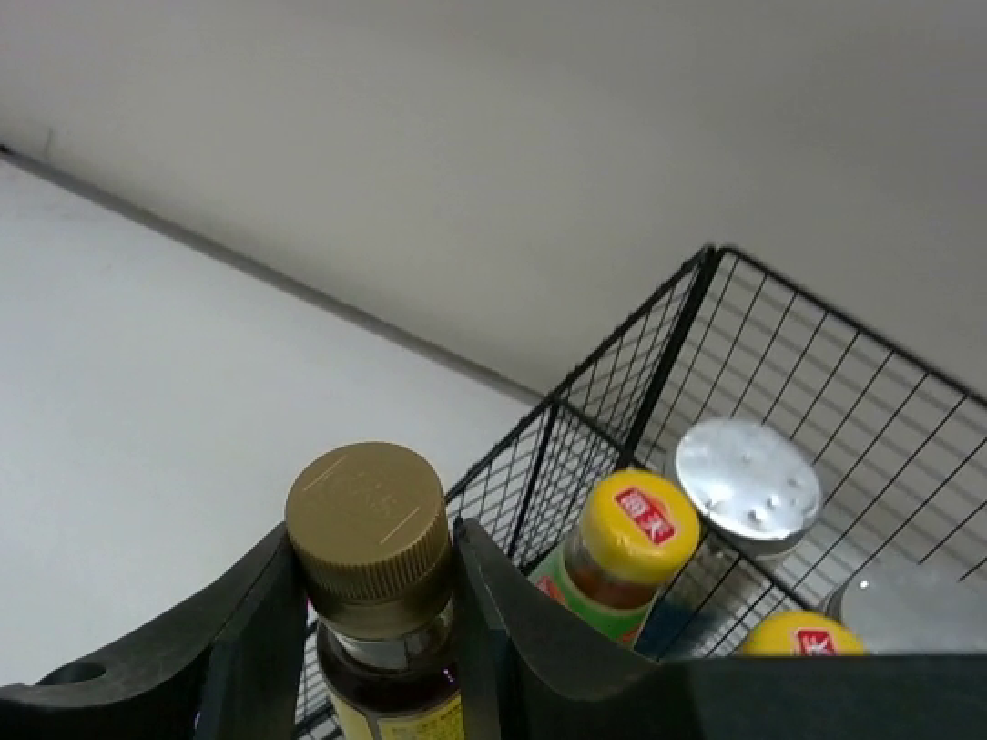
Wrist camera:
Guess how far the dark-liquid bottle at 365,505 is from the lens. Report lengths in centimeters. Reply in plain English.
The dark-liquid bottle at 365,505 is at a depth of 13.0 centimeters.
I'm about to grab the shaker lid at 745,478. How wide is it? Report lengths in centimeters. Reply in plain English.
The span of the shaker lid at 745,478 from edge to edge is 5.5 centimeters.
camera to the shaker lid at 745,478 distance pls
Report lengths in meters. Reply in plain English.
The z-distance from the camera to the shaker lid at 745,478 is 0.270 meters.
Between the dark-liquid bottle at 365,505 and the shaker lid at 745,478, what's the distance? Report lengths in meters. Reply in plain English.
Measured point to point, the dark-liquid bottle at 365,505 and the shaker lid at 745,478 are 0.194 meters apart.
